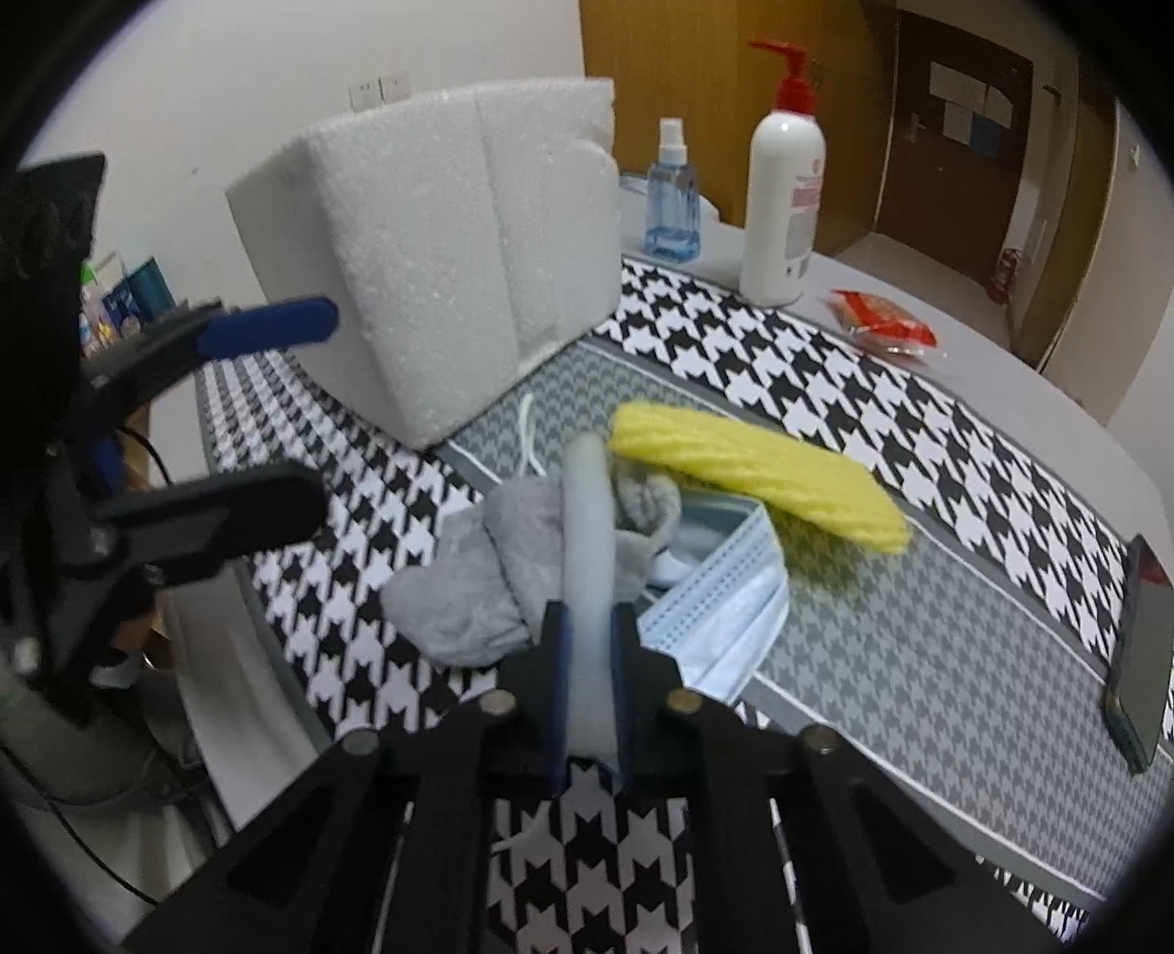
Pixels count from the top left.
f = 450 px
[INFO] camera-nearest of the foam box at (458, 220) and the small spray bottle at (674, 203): foam box
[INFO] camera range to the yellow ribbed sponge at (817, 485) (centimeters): 14.2
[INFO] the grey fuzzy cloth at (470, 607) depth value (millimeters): 145
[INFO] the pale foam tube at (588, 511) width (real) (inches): 0.5
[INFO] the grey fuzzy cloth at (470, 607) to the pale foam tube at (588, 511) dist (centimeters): 5.2
